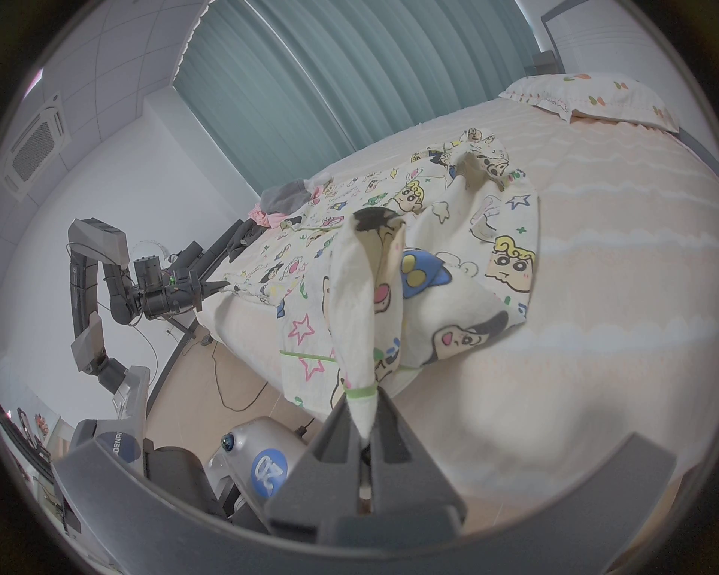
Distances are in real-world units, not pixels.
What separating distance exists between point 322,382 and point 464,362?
0.087 meters

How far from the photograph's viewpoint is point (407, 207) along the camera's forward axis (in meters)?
0.219

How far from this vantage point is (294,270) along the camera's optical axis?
0.946ft

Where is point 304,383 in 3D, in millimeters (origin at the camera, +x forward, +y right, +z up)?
(125, -39, -67)

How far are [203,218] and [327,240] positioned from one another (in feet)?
9.657

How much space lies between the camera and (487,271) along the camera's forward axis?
0.369ft

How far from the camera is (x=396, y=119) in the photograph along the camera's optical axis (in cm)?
118.8

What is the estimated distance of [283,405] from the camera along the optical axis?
0.677 metres

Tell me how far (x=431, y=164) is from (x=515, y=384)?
0.297 meters

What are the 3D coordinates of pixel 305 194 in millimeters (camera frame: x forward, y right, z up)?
(643, -193, 335)

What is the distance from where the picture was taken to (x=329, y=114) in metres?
1.301

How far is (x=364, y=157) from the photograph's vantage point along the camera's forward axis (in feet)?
2.650

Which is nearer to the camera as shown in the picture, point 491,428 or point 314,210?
point 491,428

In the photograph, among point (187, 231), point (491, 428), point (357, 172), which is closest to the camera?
point (491, 428)

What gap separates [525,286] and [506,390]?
63 mm

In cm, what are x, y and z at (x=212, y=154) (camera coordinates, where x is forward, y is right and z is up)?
(183.0, -192.4, 174.8)

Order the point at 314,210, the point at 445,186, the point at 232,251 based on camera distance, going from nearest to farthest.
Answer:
the point at 445,186 → the point at 314,210 → the point at 232,251

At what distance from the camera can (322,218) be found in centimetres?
36.9

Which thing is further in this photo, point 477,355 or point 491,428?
point 477,355

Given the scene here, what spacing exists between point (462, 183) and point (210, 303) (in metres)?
0.664

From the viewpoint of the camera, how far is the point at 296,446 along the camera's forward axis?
0.299 meters
